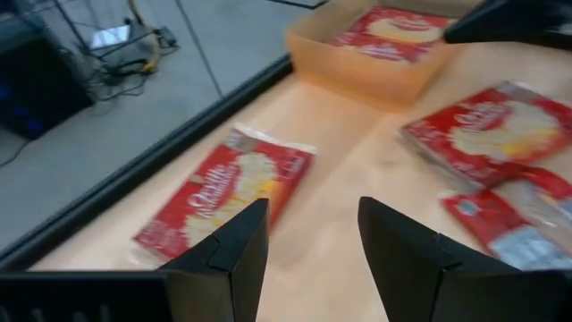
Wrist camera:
does the popcorn bag @ (501, 129) fall within 50 cm of gripper tips
Write 1 for yes and 0 for no. 1
